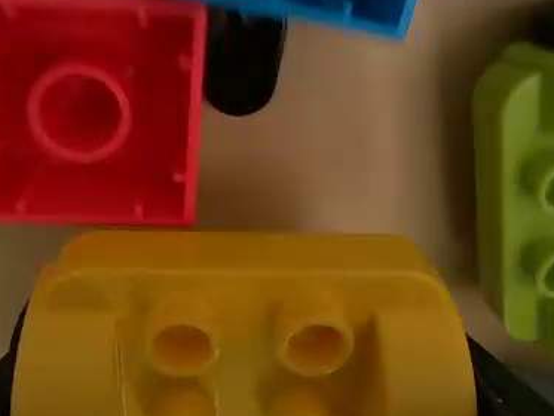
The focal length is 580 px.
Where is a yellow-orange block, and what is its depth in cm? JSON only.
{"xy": [199, 367], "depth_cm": 7.3}
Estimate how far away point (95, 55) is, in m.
0.081
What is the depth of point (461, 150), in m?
0.111
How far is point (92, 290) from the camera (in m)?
0.074
